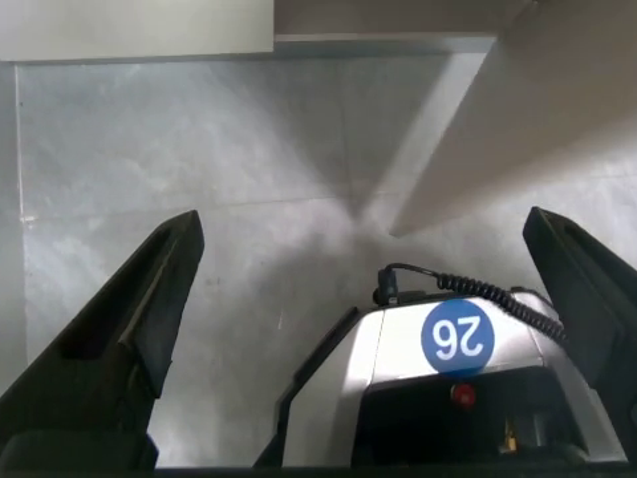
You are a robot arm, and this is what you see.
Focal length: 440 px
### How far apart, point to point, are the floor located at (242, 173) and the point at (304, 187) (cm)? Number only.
10.7

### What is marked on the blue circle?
The number 26 in white, upside down

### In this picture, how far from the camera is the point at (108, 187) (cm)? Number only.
71.1

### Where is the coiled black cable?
On top of the silver and black machine

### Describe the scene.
The camera looks down at a grey tiled floor with shadows across it, with black gripper fingers on the left and right. At the lower right is a silver and black machine with a coiled cable, a round blue label and a red button. Pale flat surfaces run along the top edge.

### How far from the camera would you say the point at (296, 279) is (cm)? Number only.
74.8

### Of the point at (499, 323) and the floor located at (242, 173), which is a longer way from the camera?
floor located at (242, 173)

